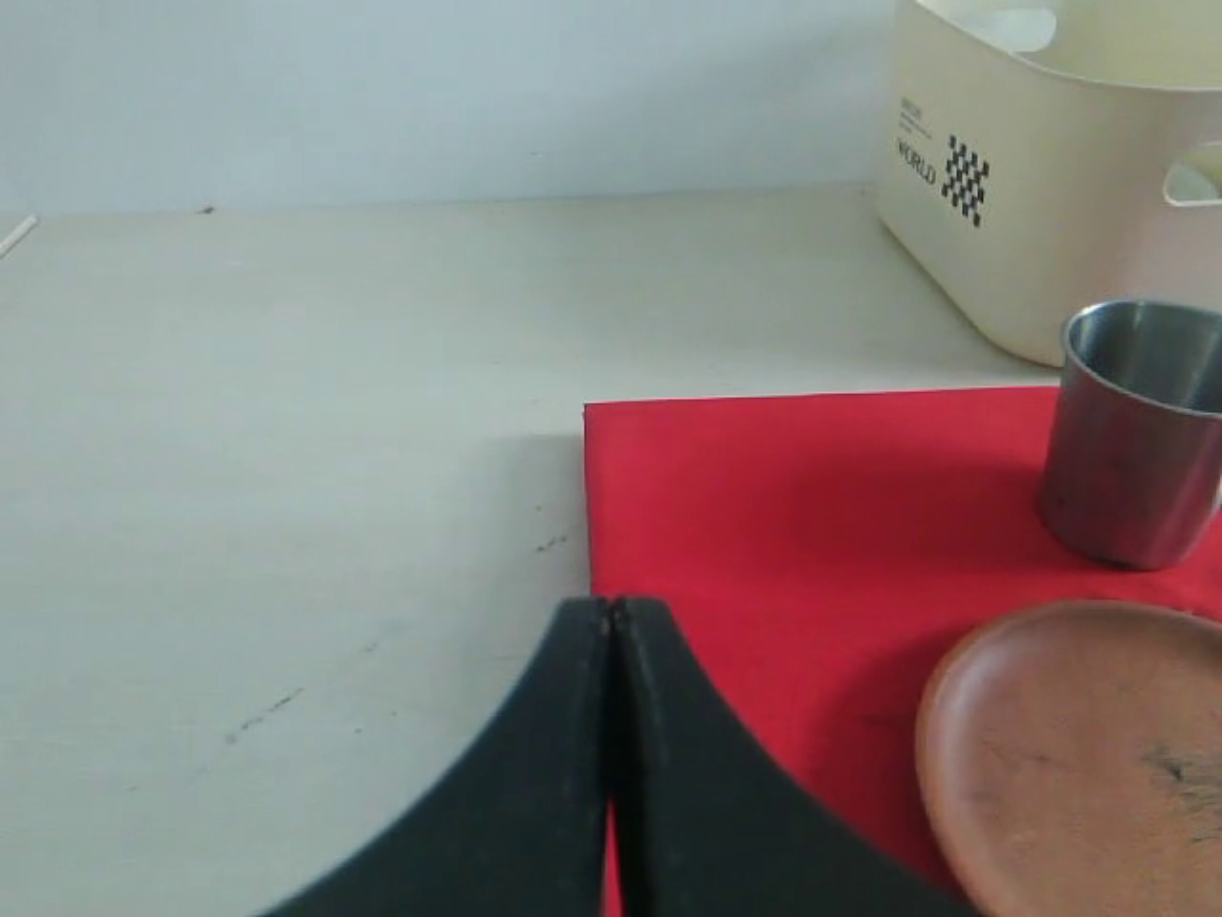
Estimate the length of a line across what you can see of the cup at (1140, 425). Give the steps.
True size ≈ 9.7 cm
Edge pixels: (1121, 565), (1157, 302)
Size in the image = √((1157 − 1121)² + (565 − 302)²) = 265 px
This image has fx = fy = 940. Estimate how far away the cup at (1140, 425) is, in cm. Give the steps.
Distance = focal length × true size / size in the image = 940 × 9.7 / 265 = 34.4 cm
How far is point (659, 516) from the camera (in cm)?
37.3
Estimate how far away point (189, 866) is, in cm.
27.3
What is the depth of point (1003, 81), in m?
0.427
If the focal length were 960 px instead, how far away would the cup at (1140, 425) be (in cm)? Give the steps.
Distance = focal length × true size / size in the image = 960 × 9.7 / 265 = 35.1 cm
